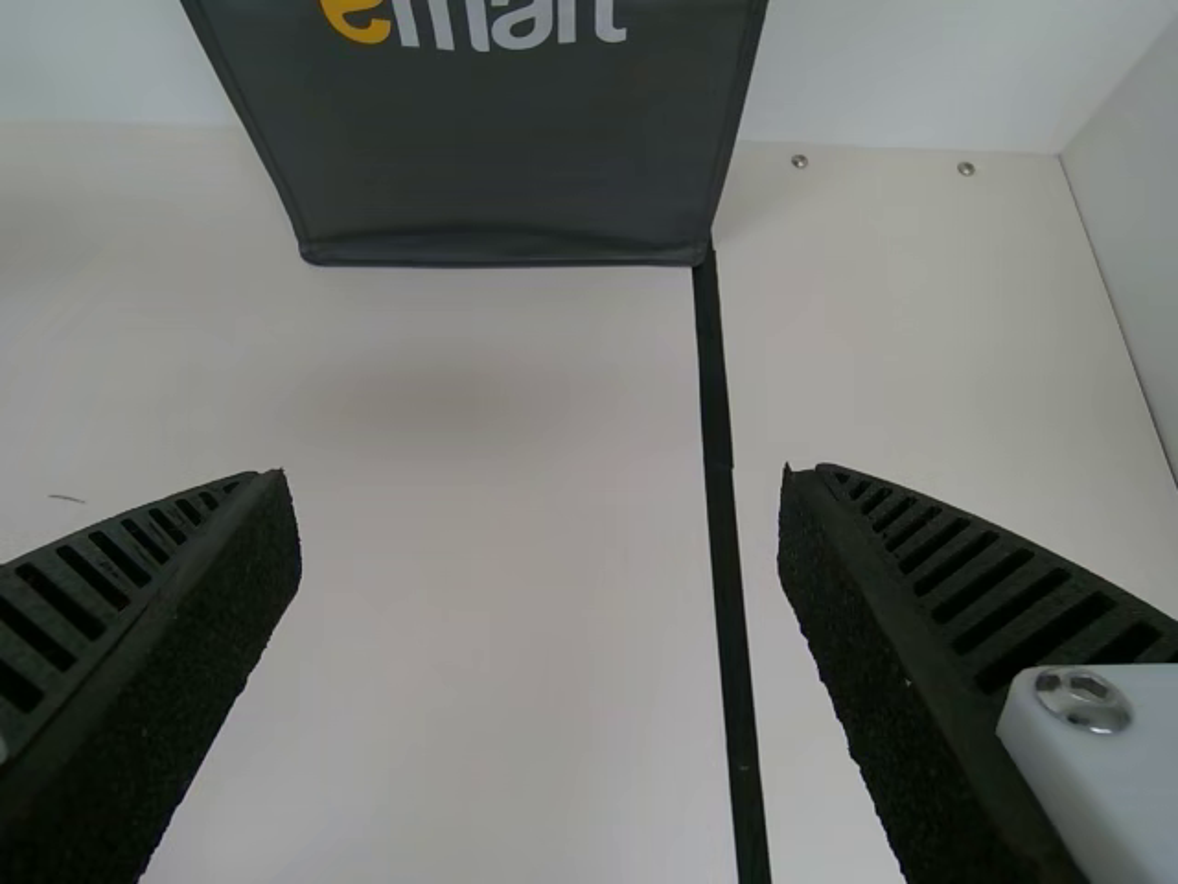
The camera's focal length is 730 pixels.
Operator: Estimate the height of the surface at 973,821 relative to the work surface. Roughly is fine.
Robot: 362 millimetres
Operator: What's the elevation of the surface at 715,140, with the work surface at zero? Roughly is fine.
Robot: 116 millimetres
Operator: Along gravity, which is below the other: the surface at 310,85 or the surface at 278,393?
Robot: The surface at 278,393
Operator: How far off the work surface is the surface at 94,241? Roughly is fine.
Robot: 0 millimetres
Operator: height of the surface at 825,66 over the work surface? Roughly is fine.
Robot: 73 millimetres
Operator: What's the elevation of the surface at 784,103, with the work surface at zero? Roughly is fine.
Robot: 39 millimetres
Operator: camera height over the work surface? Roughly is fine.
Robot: 429 millimetres
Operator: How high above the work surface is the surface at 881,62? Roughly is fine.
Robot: 79 millimetres
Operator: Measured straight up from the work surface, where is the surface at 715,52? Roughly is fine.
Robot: 178 millimetres
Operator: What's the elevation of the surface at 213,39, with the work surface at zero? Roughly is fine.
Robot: 175 millimetres
